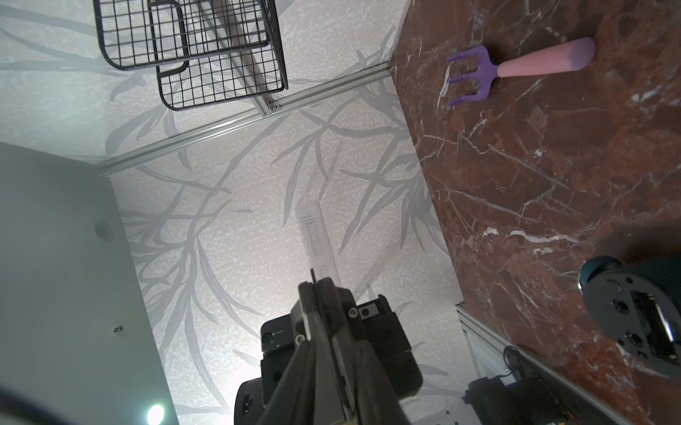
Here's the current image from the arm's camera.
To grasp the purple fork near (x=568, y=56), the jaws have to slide right.
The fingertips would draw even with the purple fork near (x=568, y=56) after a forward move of 20.9 centimetres.
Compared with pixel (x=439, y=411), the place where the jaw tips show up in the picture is higher.
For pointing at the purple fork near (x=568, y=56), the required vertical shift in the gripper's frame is up.
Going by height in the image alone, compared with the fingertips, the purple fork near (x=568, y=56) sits higher.
